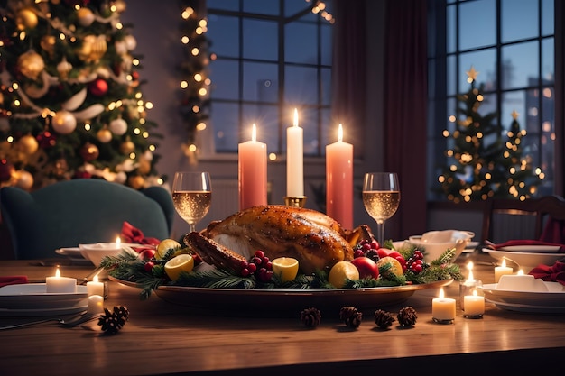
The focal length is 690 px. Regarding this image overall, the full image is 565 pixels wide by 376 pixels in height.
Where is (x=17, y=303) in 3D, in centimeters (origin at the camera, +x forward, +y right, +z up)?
(93, -36, -16)

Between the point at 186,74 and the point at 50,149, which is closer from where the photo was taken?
the point at 50,149

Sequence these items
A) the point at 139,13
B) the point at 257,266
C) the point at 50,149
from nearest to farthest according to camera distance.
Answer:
the point at 257,266 < the point at 50,149 < the point at 139,13

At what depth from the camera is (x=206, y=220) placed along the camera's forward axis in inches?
243

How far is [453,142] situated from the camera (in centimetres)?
650

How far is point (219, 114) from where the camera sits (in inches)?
253

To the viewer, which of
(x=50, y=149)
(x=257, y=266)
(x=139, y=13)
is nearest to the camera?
(x=257, y=266)

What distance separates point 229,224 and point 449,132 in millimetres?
5779

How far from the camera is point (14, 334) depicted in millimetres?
812

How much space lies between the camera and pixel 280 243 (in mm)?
1001

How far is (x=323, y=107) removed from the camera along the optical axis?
271 inches

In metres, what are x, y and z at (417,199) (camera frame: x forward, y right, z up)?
(6.46, 1.27, -0.11)

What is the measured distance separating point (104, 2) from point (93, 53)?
19.9 inches

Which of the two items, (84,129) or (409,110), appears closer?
(84,129)

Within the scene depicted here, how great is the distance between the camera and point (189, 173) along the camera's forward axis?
1400 millimetres

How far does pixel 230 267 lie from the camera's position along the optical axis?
37.1 inches

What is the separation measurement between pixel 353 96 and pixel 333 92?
20cm

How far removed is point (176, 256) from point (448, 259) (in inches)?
17.5

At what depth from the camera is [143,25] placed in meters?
5.96

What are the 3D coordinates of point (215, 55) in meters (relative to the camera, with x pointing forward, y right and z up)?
(6.07, -0.60, 1.17)

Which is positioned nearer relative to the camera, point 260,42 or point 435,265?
point 435,265

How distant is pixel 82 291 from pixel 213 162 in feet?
17.2

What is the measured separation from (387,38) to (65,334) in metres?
6.22
